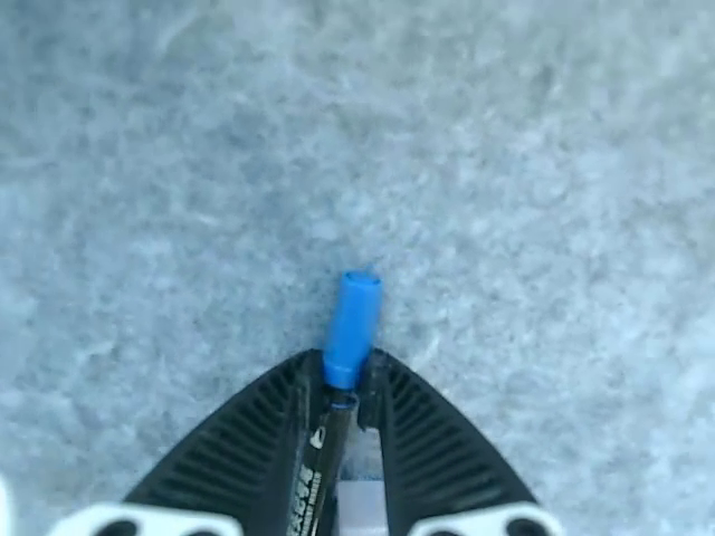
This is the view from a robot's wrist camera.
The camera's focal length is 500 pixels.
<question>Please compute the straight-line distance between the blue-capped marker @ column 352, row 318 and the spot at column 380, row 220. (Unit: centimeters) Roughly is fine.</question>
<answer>roughly 2 cm</answer>
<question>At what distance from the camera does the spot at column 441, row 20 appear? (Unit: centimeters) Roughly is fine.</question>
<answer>roughly 9 cm</answer>
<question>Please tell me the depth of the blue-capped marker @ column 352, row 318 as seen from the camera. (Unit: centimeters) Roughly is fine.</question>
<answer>roughly 11 cm</answer>
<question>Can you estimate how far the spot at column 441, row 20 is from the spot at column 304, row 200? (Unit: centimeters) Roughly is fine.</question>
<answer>roughly 4 cm</answer>
